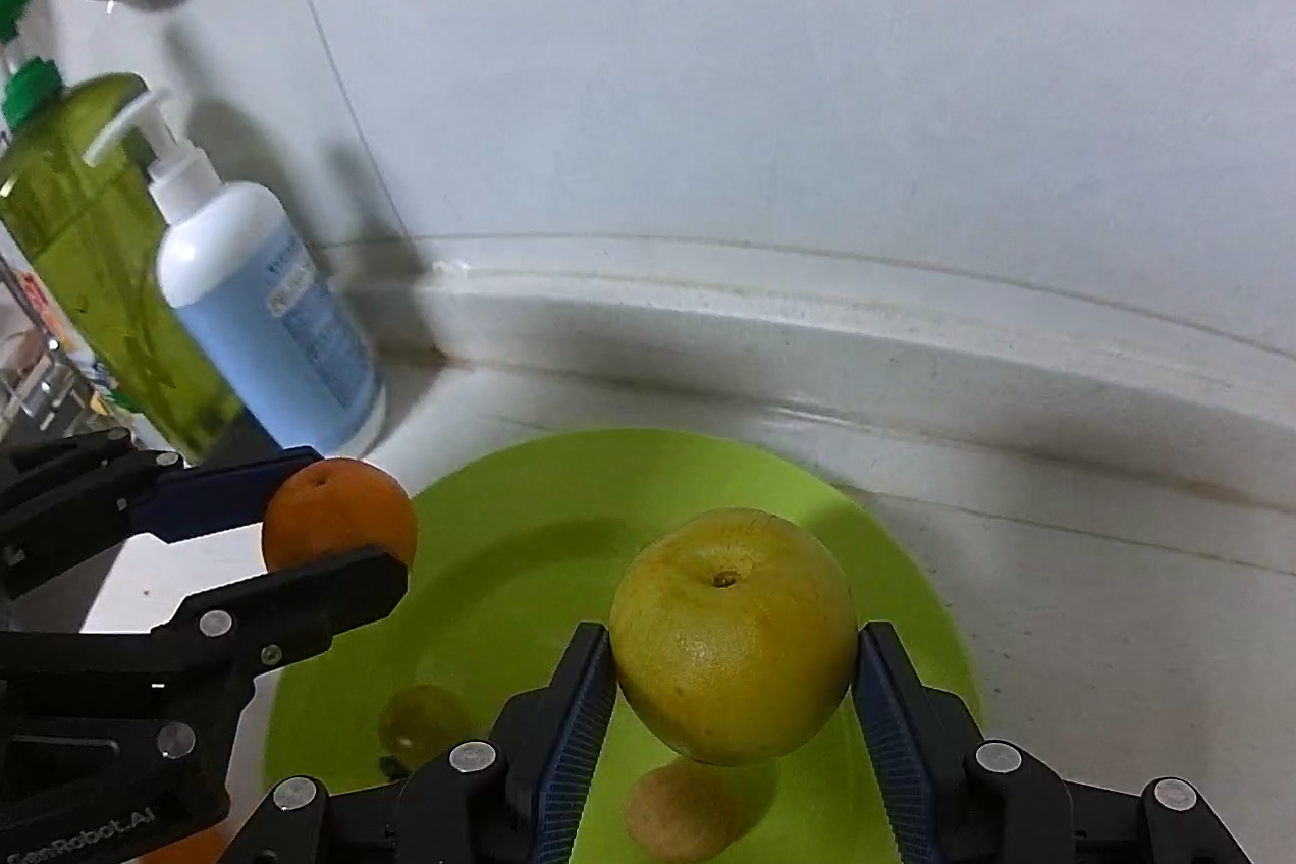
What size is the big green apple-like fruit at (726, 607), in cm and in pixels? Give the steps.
Actual size ~ 4.7 cm
Endpoints: (703, 514), (764, 758)
Apparent size = sqrt((764 - 703)**2 + (758 - 514)**2) = 252 px
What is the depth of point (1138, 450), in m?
0.193
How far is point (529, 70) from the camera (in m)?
0.165
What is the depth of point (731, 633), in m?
0.100
